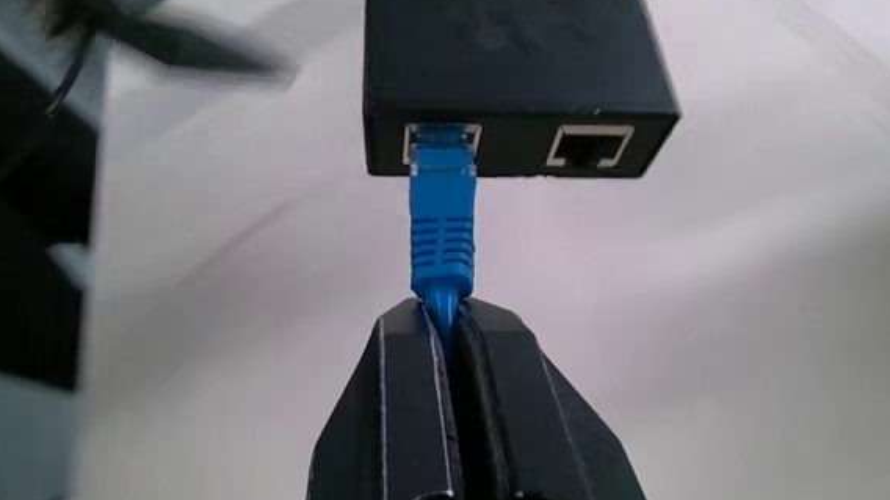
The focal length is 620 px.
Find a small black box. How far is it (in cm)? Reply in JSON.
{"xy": [538, 54], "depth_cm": 11.1}
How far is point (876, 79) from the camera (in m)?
0.25
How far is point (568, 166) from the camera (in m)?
0.12
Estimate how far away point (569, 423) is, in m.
0.07
